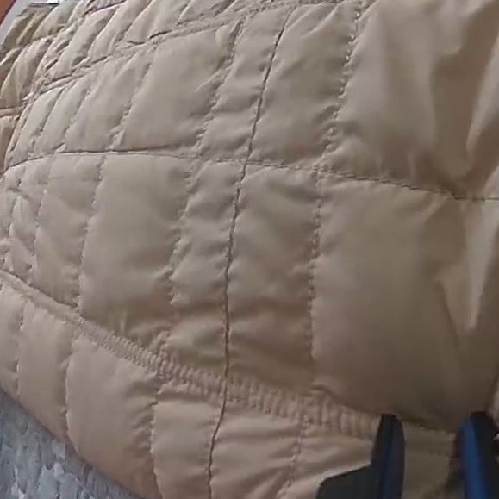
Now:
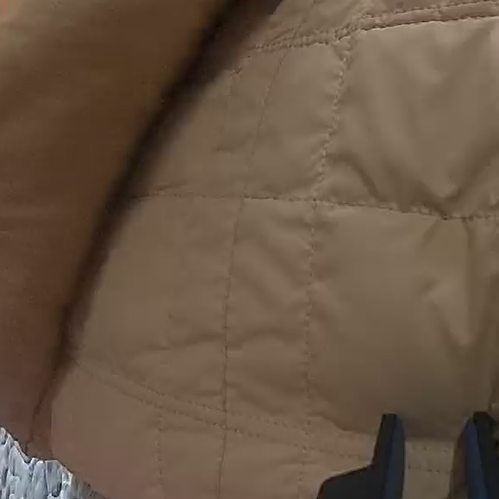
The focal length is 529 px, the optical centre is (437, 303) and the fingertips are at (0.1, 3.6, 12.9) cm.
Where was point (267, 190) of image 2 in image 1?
[272, 157]
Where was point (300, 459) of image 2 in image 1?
[298, 432]
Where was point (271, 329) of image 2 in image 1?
[273, 302]
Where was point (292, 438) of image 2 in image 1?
[291, 410]
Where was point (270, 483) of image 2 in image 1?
[265, 454]
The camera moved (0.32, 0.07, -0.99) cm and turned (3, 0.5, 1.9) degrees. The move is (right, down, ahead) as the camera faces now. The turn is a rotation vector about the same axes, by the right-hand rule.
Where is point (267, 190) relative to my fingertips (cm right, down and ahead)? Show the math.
Same point in image 1: (272, 157)
Lens distortion: too large to triangulate
Estimated depth ≈ 14.1 cm
Right of the camera ≈ -4.8 cm
Down from the camera ≈ -3.2 cm
From the fingertips = (right, down, depth) - fingertips = (-4.8, -3.2, 14.1) - (0.1, 3.6, 12.9) = (-4.9, -6.8, 1.2) cm
Would the fingertips close on that exact spot? no
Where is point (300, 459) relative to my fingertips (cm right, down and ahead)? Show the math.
Same point in image 1: (298, 432)
Lens distortion: too large to triangulate
Estimated depth ≈ 13.1 cm
Right of the camera ≈ -3.6 cm
Down from the camera ≈ 4.1 cm
From the fingertips = (right, down, depth) - fingertips = (-3.6, 4.1, 13.1) - (0.1, 3.6, 12.9) = (-3.7, 0.5, 0.2) cm
Would the fingertips close on that exact spot? maybe
